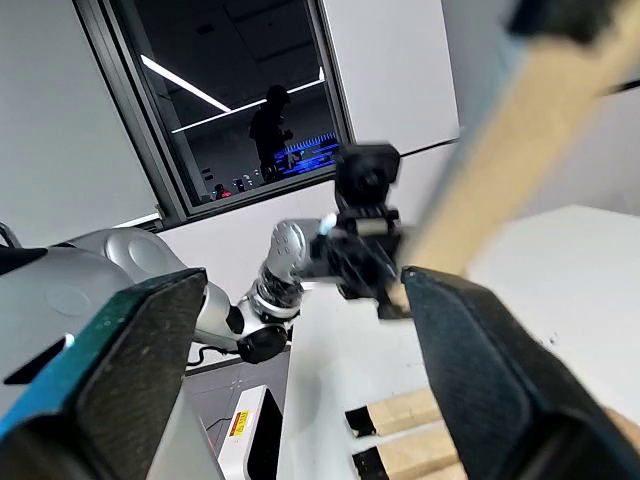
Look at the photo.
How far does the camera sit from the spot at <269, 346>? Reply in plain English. It's 40.0 cm away.
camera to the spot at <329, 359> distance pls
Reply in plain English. That's 52.0 cm.
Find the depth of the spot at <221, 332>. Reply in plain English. Maybe 37.2 cm.
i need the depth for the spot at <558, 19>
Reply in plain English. Roughly 12.0 cm from the viewpoint.
